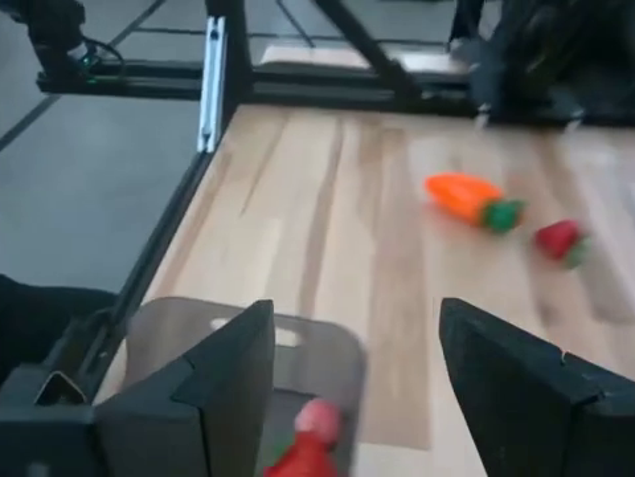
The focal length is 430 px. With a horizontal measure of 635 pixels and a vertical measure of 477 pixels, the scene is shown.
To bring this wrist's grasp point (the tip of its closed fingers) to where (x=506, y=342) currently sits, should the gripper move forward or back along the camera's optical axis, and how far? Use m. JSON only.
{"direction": "back", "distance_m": 0.031}

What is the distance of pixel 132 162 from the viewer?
1.881 meters

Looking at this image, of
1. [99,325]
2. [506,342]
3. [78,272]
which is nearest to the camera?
[506,342]

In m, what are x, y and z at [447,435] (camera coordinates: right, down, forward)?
(0.085, 0.128, 0.279)

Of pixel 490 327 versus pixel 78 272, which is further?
pixel 78 272

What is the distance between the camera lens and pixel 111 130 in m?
2.063

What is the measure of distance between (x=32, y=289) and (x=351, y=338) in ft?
1.985

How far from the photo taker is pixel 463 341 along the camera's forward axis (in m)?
0.092

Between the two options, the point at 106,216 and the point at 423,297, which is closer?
the point at 423,297

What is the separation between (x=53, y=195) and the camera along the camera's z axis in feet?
5.688

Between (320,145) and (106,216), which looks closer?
(320,145)

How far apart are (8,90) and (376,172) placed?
2.676m

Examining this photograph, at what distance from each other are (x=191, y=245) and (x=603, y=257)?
0.372m

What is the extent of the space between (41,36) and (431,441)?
2.062 ft

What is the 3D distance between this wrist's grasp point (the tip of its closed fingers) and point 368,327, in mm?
233

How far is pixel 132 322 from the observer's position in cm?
24.8

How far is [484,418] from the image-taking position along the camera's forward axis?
0.274 ft

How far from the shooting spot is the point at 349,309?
34.7cm

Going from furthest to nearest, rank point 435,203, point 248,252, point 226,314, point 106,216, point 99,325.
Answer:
point 106,216 > point 435,203 > point 248,252 > point 99,325 > point 226,314

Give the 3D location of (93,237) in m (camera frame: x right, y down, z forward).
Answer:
(-0.818, -0.002, 1.563)

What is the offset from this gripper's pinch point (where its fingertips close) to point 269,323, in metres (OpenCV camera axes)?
(-0.021, 0.000, -0.015)

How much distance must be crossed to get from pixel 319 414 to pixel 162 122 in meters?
2.105

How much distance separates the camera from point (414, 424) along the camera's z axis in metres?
0.284

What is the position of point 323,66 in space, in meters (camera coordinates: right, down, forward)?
(0.008, -0.239, 0.600)

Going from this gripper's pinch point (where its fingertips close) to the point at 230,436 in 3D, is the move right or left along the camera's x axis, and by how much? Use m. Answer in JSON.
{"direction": "left", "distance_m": 0.025}

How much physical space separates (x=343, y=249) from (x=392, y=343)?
0.333 ft

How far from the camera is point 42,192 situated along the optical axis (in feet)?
5.737
